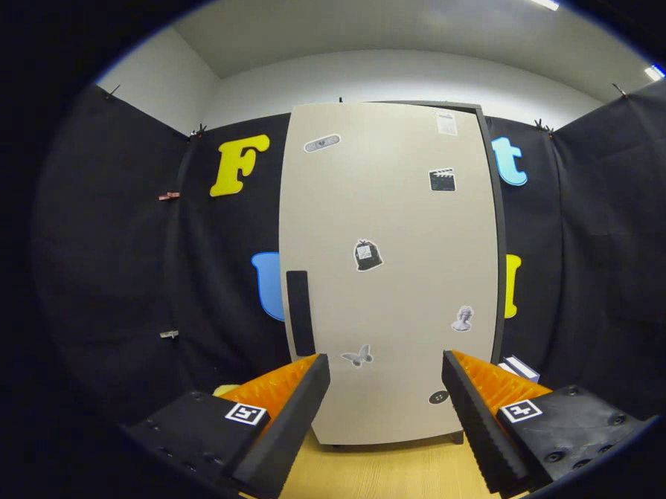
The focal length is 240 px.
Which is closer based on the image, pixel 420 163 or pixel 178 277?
pixel 420 163

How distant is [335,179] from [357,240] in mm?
117

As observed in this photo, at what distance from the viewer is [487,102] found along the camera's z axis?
2.723 ft

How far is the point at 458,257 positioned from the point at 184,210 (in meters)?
1.13

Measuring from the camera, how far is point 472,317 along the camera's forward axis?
341 mm

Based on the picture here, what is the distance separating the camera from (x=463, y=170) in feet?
1.15

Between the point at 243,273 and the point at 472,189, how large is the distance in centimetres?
86.3

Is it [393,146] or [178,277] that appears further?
[178,277]

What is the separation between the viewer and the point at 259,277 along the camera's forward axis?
92.0 cm

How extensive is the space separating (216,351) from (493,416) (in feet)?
3.76

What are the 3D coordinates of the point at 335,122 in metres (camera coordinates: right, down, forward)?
(-0.009, -0.257, 0.380)

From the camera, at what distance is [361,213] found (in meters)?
0.37

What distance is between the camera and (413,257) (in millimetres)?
359

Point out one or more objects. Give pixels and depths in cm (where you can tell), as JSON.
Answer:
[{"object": "tall beige shoe cabinet door", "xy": [388, 273], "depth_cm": 36.2}, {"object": "black vertical handle strip", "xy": [300, 312]}]

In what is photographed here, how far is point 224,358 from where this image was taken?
0.93 metres

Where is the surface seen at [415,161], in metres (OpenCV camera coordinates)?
(0.130, -0.171, 0.365)

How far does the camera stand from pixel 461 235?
350 mm
